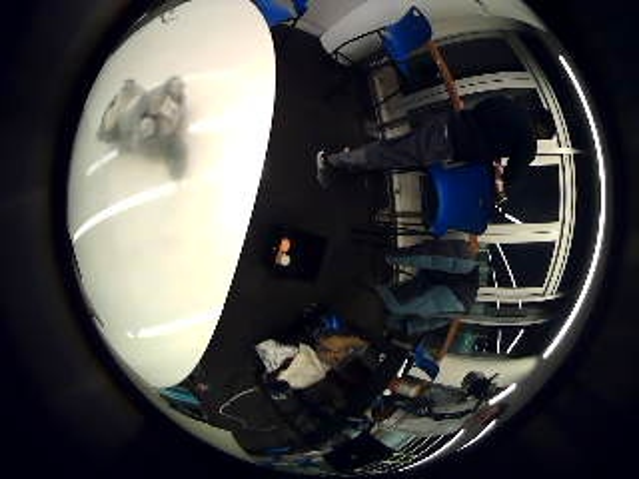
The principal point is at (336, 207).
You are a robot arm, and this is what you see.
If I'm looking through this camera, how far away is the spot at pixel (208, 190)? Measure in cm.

14.7 centimeters

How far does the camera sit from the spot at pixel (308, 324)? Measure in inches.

34.5 inches

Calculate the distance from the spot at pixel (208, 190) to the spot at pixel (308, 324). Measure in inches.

45.5 inches

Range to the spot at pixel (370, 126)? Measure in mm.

1787 millimeters

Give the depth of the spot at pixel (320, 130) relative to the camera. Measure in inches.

47.9 inches

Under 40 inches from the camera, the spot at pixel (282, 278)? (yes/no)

yes

